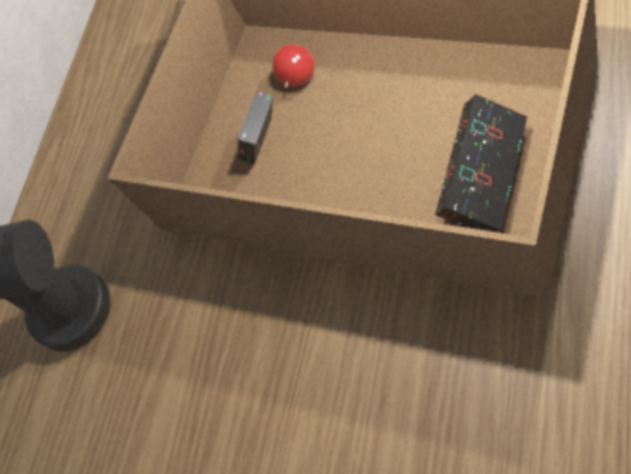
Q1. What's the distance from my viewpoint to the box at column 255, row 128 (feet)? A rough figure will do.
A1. Its depth is about 4 ft.

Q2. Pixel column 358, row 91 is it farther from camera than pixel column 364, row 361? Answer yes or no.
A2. Yes.

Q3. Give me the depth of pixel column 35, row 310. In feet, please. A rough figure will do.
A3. The depth is 4 ft.

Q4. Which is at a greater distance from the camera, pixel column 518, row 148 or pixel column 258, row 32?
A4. Pixel column 258, row 32 sits farther back.

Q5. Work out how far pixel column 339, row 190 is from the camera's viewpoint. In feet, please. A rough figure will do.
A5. 4 ft from the camera.

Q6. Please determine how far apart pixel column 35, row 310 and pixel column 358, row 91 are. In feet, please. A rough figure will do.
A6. Around 2 ft, point to point.

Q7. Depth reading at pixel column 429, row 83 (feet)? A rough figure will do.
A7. The depth is 5 ft.

